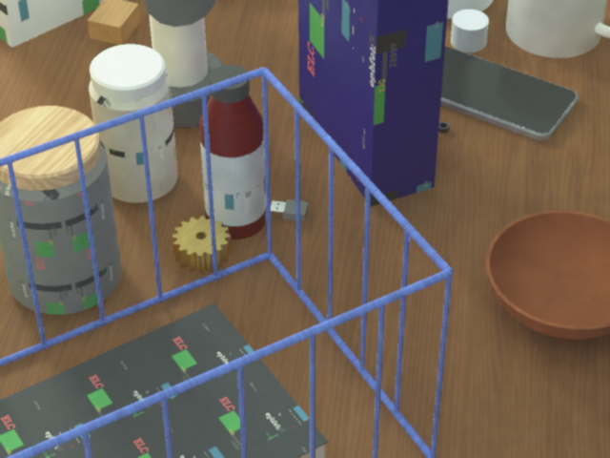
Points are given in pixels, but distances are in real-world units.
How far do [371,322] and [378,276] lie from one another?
0.165 feet

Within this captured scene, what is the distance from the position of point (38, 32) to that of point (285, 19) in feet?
0.767

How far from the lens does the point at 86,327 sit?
42.94 inches

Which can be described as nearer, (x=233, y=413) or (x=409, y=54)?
(x=233, y=413)

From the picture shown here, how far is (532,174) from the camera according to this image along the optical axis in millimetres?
1224

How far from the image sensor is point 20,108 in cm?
129.1

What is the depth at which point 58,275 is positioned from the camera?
107.2 cm

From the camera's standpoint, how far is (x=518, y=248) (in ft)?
3.714

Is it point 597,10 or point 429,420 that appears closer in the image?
point 429,420

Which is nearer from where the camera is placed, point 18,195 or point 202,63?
point 18,195

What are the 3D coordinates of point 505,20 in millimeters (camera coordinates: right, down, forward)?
(191, -199, 1386)

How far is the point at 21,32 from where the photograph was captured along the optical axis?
4.443 ft

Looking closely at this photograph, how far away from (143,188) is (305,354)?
21.0cm

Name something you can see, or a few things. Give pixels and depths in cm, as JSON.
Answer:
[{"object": "block", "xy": [113, 21], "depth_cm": 135.2}, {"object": "bowl", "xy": [554, 272], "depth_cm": 113.3}]

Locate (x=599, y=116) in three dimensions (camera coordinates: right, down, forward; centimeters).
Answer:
(26.0, -9.9, 127.9)

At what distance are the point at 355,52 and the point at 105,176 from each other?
0.726ft

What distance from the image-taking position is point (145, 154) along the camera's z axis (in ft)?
3.325

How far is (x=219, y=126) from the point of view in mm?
1095
